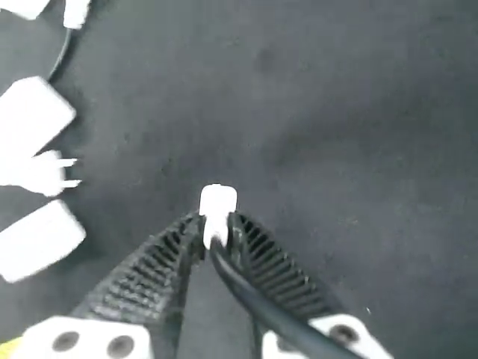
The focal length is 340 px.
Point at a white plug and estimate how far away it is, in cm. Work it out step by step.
Position in the image: (40, 173)
Edge pixels: (36, 156), (42, 193)
Size in the image = sqrt((42 - 36)^2 + (193 - 156)^2) = 37 px
Actual size: about 2.2 cm
Distance from the camera = focal length * actual size / size in the image = 340 * 2.2 / 37 = 20.2 cm
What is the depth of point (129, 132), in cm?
19.6
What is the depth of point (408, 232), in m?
0.190
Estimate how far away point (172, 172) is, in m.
0.198
